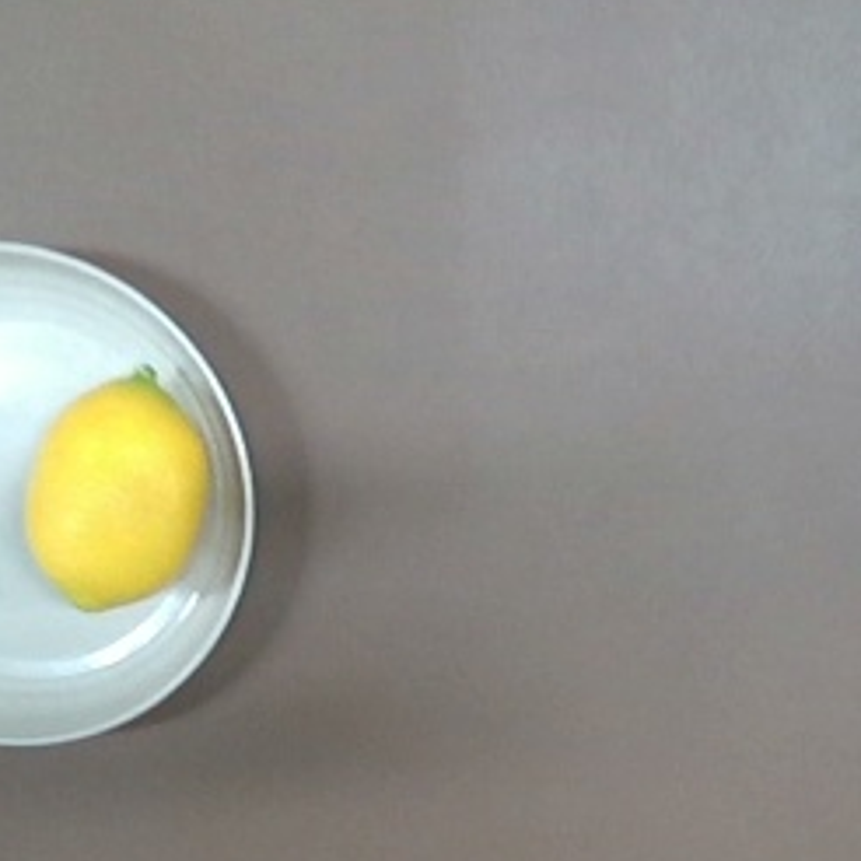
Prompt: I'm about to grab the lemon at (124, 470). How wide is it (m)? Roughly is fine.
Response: Close to 0.07m.

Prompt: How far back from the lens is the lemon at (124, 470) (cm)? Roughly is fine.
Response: Somewhere near 49cm.

